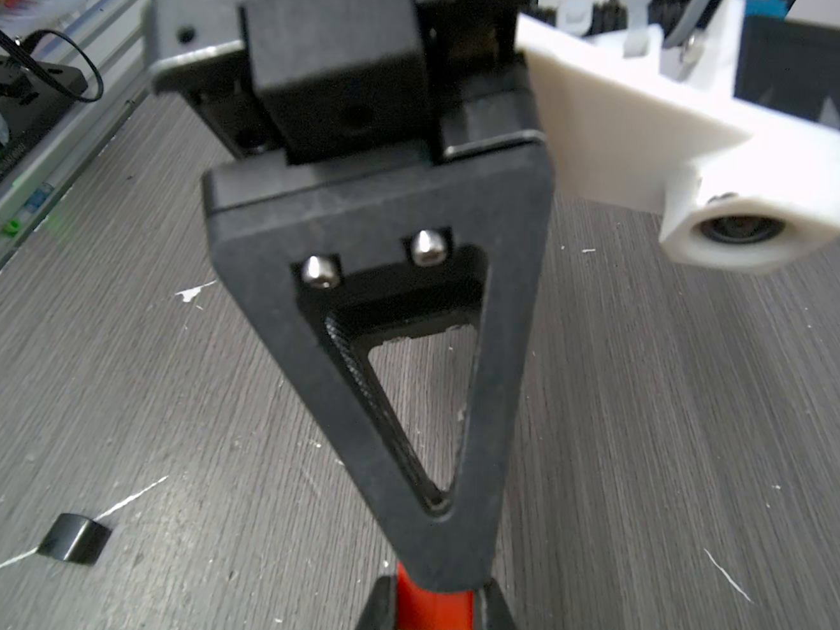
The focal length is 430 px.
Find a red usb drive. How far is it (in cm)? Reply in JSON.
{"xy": [434, 620], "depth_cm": 8.7}
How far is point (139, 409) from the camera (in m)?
0.199
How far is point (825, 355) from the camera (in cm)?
26.6
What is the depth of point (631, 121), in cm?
9.3
